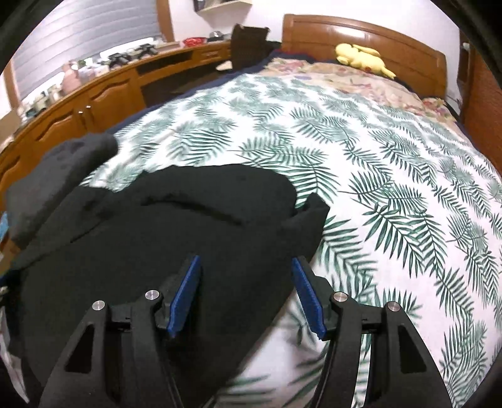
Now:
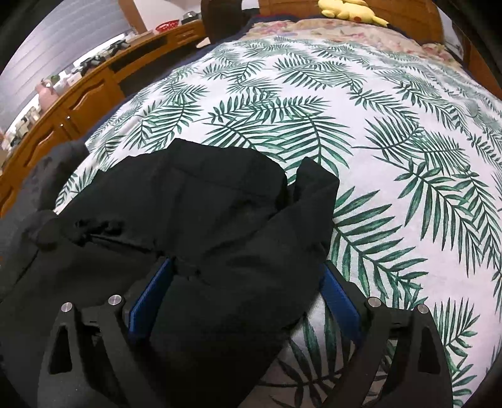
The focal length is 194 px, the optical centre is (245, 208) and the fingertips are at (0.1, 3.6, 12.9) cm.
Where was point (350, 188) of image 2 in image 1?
[333, 216]
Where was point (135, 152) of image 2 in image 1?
[178, 162]
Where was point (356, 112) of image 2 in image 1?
[345, 166]
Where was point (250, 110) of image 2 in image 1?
[271, 152]
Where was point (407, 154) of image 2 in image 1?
[375, 199]
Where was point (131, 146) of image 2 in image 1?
[173, 156]
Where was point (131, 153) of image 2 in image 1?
[175, 162]
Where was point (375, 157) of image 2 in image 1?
[352, 199]
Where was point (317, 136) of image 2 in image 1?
[316, 180]
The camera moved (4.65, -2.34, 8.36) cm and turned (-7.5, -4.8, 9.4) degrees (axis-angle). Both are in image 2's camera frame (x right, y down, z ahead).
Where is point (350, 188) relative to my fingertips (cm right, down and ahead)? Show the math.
In image 1: (333, 216)
Lens distortion: too large to triangulate
Depth by eye ~ 13.5 cm
Right of the camera ~ 8.2 cm
Down from the camera ~ -1.6 cm
From the fingertips = (right, down, depth) - fingertips = (8.2, -1.6, 13.5) - (0.1, 3.6, 12.9) = (8.1, -5.2, 0.6) cm
Between the fingers? no
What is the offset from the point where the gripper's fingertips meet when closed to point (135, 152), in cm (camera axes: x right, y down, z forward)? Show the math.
In image 1: (178, 162)
Lens distortion: too large to triangulate
Depth by eye ~ 23.2 cm
Right of the camera ~ -15.4 cm
Down from the camera ~ -7.9 cm
From the fingertips = (right, down, depth) - fingertips = (-15.4, -7.9, 23.2) - (0.1, 3.6, 12.9) = (-15.5, -11.5, 10.3) cm
Between the fingers? no
